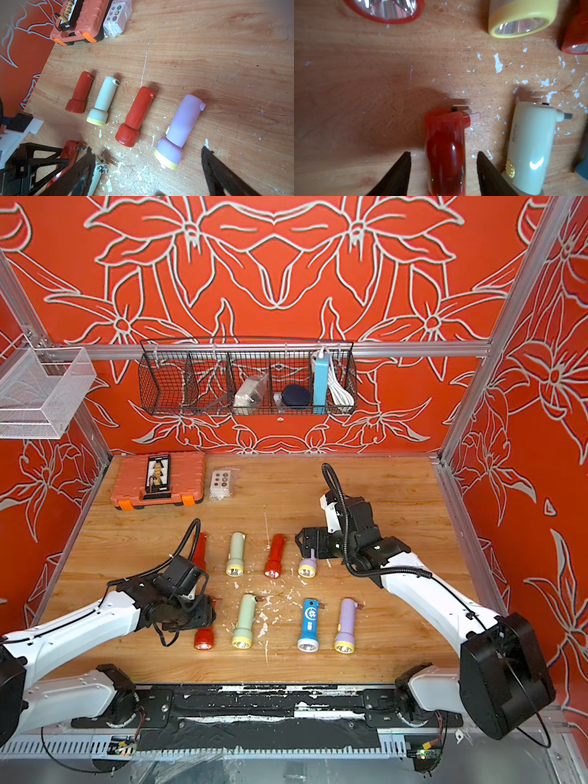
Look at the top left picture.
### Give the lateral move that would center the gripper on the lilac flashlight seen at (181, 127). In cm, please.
5.8 right

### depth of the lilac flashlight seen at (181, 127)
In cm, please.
19.7

